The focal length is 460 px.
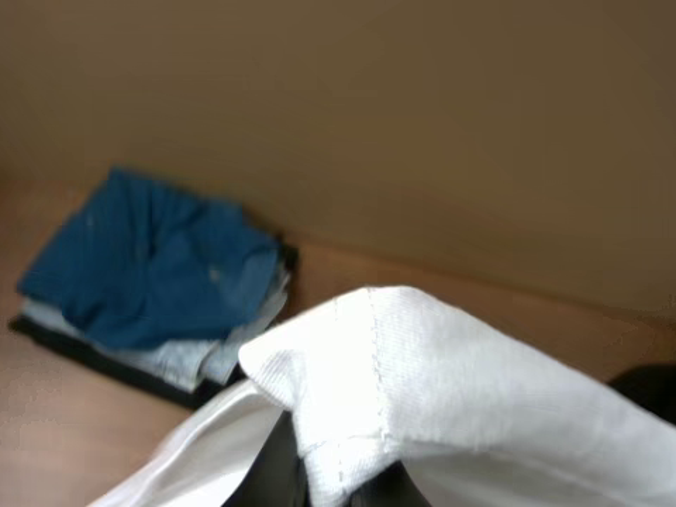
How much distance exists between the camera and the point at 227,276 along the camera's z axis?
0.55 m

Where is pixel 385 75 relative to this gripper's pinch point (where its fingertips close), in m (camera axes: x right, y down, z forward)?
(0.050, -0.216, 0.372)

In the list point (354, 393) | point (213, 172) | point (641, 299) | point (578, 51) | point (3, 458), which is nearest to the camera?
point (354, 393)

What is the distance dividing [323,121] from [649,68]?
0.32 m

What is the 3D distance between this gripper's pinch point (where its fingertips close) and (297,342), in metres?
0.02

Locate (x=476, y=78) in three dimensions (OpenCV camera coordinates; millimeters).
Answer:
(138, -175, 456)

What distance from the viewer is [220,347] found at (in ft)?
1.71

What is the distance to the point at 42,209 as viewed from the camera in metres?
0.66

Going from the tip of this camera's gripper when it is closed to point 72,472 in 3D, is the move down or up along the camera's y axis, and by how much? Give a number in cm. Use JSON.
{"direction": "down", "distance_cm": 20.3}

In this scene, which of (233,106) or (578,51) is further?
(233,106)

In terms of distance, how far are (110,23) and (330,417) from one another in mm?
525

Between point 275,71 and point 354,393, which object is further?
point 275,71

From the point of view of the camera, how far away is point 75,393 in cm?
53.0

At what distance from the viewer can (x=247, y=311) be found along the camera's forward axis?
0.53 metres

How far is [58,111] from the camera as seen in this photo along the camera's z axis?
57.1cm

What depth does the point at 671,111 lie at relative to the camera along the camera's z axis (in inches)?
17.94

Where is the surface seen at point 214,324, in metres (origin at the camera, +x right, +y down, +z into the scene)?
(-0.138, 0.080, 0.511)

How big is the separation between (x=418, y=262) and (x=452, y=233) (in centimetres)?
9.2

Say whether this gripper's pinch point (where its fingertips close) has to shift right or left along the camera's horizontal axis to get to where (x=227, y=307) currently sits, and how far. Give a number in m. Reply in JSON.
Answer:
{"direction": "left", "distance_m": 0.125}

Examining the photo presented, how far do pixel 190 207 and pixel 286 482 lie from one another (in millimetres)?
566

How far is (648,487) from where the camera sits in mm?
145

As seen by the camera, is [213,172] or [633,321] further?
[633,321]

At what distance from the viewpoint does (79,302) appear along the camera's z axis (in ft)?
1.59

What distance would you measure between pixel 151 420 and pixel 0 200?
0.41 meters

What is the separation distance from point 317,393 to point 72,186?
0.73m

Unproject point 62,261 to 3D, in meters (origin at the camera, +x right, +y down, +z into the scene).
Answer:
(-0.311, 0.009, 0.510)

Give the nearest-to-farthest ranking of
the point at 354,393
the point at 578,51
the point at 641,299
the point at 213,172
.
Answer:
the point at 354,393 → the point at 578,51 → the point at 213,172 → the point at 641,299
